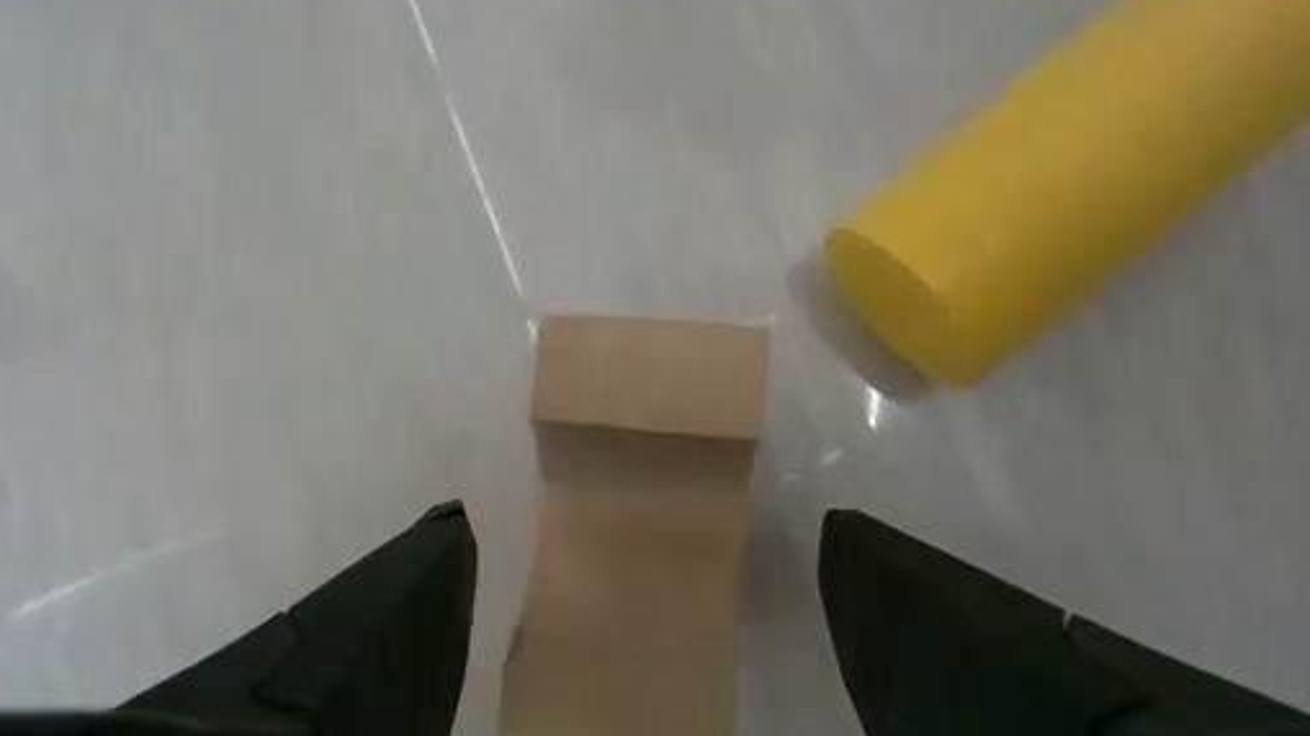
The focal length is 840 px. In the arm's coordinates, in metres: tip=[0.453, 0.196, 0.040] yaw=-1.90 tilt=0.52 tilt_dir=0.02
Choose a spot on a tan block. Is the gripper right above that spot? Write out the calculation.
Tan block: at (642, 505)
Going straight down, the gripper lands at: (656, 540)
Offset right in the picture: about -0.002 m
Offset up in the picture: about 0.005 m
Picture right, in the arm's axes = (cos(yaw), sin(yaw)) = (cos(-1.90), sin(-1.90)) = (-0.323, -0.946)
Picture up, in the arm's axes = (-sin(yaw), cos(yaw)) = (0.946, -0.323)
Move = offset right * picture right + offset up * picture up = -0.002 * (-0.323, -0.946) + 0.005 * (0.946, -0.323) = (0.005, 0.000) m
Target = tip + move = (0.453, 0.196) + (0.005, 0.000) = (0.458, 0.196) m
Distance to move = sqrt(0.005^2 + 0.000^2) = 0.005 m
Lined up (within 0.02 m)? 0.005 < 0.02, so yes
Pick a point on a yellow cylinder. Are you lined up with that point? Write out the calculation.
Yellow cylinder: at (1084, 158)
Going straight down, the gripper lands at: (656, 540)
Offset right in the picture: about 0.055 m
Offset up in the picture: about 0.047 m
Picture right, in the arm's axes = (cos(yaw), sin(yaw)) = (cos(-1.90), sin(-1.90)) = (-0.323, -0.946)
Picture up, in the arm's axes = (-sin(yaw), cos(yaw)) = (0.946, -0.323)
Move = offset right * picture right + offset up * picture up = 0.055 * (-0.323, -0.946) + 0.047 * (0.946, -0.323) = (0.027, -0.067) m
Target = tip + move = (0.453, 0.196) + (0.027, -0.067) = (0.480, 0.129) m
Distance to move = sqrt(0.027^2 + (-0.067)^2) = 0.072 m
Lined up (within 0.02 m)? 0.072 >= 0.02, so no
